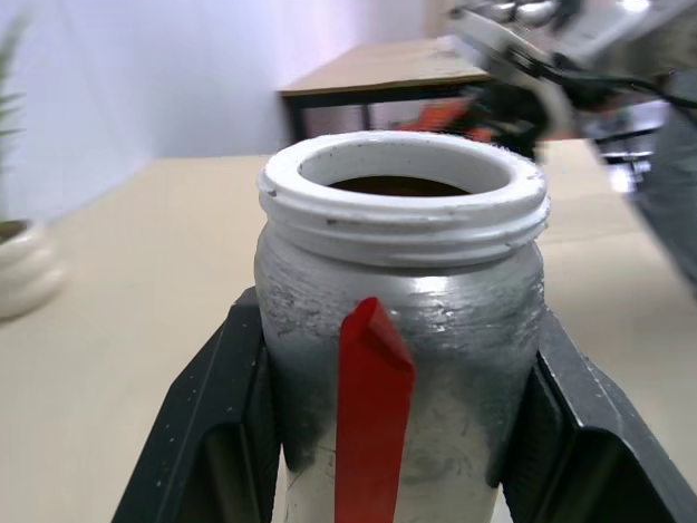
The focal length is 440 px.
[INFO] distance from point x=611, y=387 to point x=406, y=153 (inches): 1.9
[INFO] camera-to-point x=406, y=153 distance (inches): 2.9
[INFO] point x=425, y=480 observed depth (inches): 2.6
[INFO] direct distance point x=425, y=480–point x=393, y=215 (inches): 1.6
